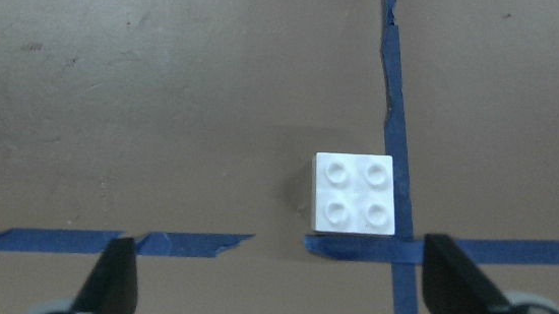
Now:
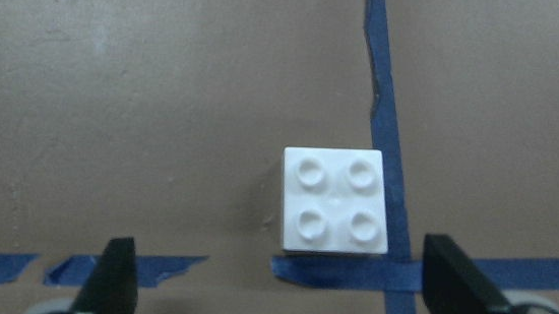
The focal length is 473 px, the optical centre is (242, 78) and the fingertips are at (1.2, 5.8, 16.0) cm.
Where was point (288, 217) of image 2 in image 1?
[319, 206]
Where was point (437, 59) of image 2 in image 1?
[440, 78]
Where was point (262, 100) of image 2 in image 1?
[296, 111]
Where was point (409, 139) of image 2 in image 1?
[414, 144]
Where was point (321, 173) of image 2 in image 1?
[345, 173]
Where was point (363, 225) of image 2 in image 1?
[377, 213]
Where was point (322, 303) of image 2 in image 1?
[343, 272]
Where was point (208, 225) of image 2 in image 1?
[255, 210]
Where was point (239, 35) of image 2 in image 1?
[277, 57]
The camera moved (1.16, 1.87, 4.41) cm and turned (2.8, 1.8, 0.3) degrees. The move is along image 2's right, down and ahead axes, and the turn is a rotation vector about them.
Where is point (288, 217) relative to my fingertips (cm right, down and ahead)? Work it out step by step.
Match in image 1: (319, 206)
Lens distortion: small
Corrected for the turn = (319, 206) rotated by (-2.8, -1.8, -0.3) degrees = (306, 230)
Shift in x = 306 − 288 = 18 px
Pixels from centre = 306 − 242 = 64 px
Depth = (focal length × move right − pixels from centre × move ahead) / shift = (473 × 1.16 − 64 × 4.41) / 18 = (548.68 − 282.24) / 18 = 266.44 / 18 = 14.8 cm
Right of the camera = (x − centre x) × depth / focal length = (288 − 242) × 14.8 / 473 = 1.4 cm
Down from the camera = (y − centre y) × depth / focal length = (217 − 78) × 14.8 / 473 = 4.3 cm
From the fingertips = (right, down, depth) − fingertips = (1.4, 4.3, 14.8) − (1.2, 5.8, 16.0) = (0.2, -1.5, -1.2) cm
If I closed now, would that point be between the fingertips? maybe
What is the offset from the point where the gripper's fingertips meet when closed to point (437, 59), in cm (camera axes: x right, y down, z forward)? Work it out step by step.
Match in image 1: (440, 78)
Lens distortion: small
Corrected for the turn = (440, 78) rotated by (-2.8, -1.8, -0.3) degrees = (423, 100)
Shift in y = 100 − 59 = 41 px
Pixels from centre = 100 − 78 = 22 px
Depth = (focal length × move down − pixels from centre × move ahead) / shift = (473 × 1.87 − 22 × 4.41) / 41 = (884.51 − 97.02) / 41 = 787.49 / 41 = 19.2 cm
Right of the camera = (x − centre x) × depth / focal length = (437 − 242) × 19.2 / 473 = 7.9 cm
Down from the camera = (y − centre y) × depth / focal length = (59 − 78) × 19.2 / 473 = -0.8 cm
From the fingertips = (right, down, depth) − fingertips = (7.9, -0.8, 19.2) − (1.2, 5.8, 16.0) = (6.7, -6.6, 3.2) cm
If I closed now, would that point be between the fingertips? no
